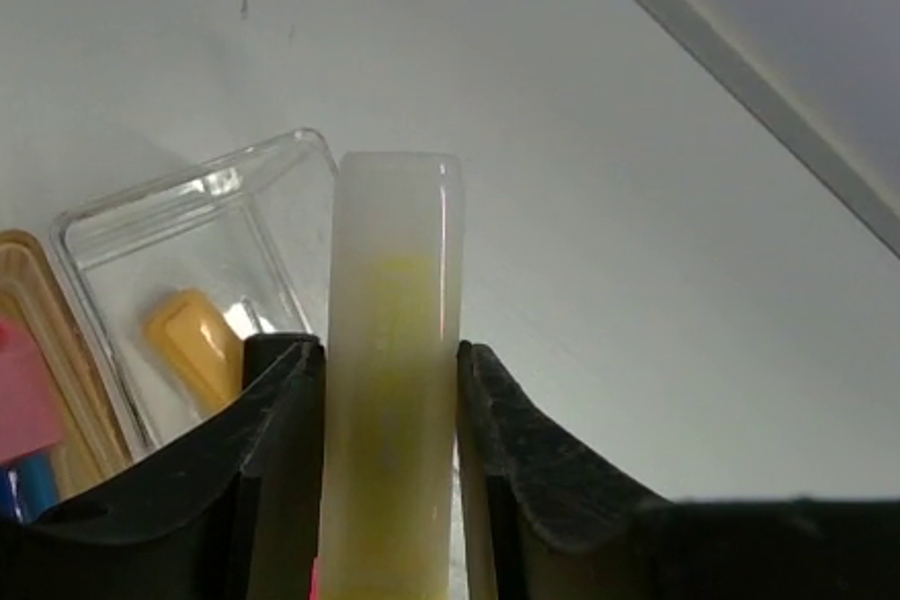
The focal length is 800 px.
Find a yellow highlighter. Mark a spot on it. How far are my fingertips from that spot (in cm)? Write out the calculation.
Where the fingertips would meet: pixel (390, 359), depth ≈ 14.9 cm
Yellow highlighter: pixel (185, 330), depth ≈ 25.2 cm
Forward = object depth - fingertip depth = 25.2 - 14.9 = 10.3 cm
Right of the fingertips ≈ -6.8 cm
Down from the fingertips ≈ 0.2 cm
Straight-line distance = √(forward² + right² + down²) = √(10.3² + (-6.8)² + 0.2²) = 12.3 cm
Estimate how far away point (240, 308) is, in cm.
27.9
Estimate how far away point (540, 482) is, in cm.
8.2
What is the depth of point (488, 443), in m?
0.096
